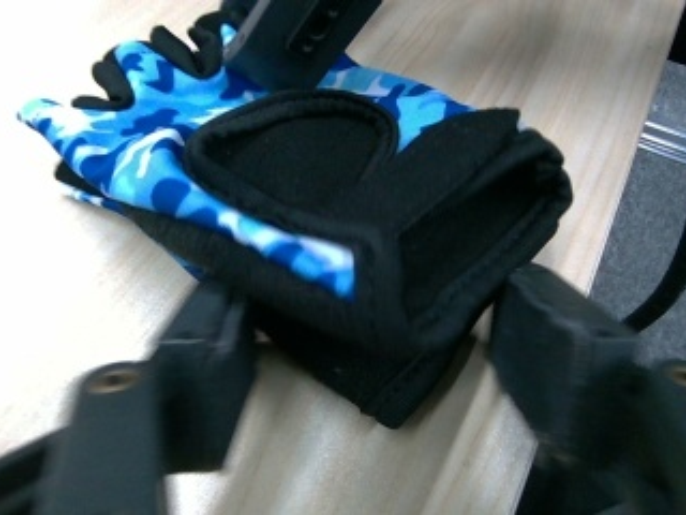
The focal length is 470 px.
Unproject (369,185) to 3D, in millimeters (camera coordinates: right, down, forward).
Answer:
(5, -13, 86)

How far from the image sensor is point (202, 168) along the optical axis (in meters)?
0.100

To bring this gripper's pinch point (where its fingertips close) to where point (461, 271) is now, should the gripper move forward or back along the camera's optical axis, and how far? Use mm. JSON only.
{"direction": "back", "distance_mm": 29}

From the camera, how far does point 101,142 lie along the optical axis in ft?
0.342

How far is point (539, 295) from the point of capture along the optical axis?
0.079 m

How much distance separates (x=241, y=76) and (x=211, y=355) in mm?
90

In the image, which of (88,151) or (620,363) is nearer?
(620,363)

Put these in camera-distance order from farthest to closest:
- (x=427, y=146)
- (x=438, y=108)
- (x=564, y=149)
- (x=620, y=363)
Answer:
(x=564, y=149) → (x=438, y=108) → (x=427, y=146) → (x=620, y=363)

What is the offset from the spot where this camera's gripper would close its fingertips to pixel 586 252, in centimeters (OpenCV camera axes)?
(5.7, -0.9, 1.1)

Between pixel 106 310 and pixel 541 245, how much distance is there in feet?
0.331

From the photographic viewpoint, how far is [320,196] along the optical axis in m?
0.102

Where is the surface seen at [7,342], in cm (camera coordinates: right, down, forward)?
(-8.0, 2.0, 10.9)

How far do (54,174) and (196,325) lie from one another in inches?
3.60

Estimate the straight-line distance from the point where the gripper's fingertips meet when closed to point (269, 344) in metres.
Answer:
0.031

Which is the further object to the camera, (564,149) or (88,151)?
(564,149)

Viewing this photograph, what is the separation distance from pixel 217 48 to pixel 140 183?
5.8 centimetres

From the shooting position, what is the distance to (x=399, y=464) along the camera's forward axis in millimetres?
98

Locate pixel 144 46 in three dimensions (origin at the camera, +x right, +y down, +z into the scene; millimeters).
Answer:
(-54, -57, 125)

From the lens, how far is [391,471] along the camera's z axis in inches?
3.85

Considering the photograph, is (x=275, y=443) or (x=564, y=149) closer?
(x=275, y=443)

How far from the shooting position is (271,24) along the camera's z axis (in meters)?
0.099

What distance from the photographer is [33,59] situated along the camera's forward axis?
15.7 centimetres

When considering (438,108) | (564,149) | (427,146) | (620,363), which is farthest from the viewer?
(564,149)

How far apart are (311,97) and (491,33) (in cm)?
9.9

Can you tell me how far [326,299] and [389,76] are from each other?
0.243ft

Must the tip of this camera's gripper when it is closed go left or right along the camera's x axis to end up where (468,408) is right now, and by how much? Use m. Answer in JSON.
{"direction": "right", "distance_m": 0.020}

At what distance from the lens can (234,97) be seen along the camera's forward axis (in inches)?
5.17
